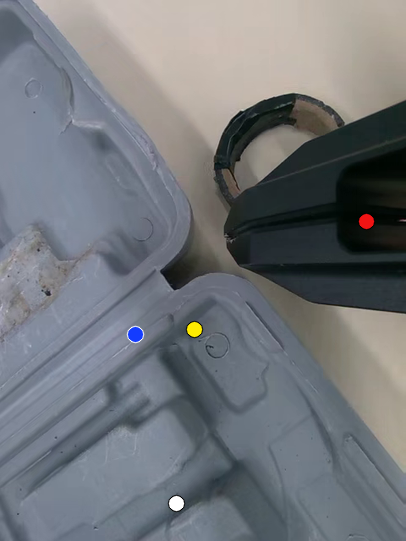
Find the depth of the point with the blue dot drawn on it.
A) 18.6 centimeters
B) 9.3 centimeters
B)
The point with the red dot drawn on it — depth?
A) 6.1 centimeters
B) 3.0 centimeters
A)
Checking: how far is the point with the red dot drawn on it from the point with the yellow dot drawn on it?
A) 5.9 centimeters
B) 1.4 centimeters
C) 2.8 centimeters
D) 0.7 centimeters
A)
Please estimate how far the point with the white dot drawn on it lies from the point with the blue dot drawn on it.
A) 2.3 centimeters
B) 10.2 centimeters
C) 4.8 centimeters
C)
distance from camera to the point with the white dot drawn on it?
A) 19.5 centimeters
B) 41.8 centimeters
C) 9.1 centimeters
C)
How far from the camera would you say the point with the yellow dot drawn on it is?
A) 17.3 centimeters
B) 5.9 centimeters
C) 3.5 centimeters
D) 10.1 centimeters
D)
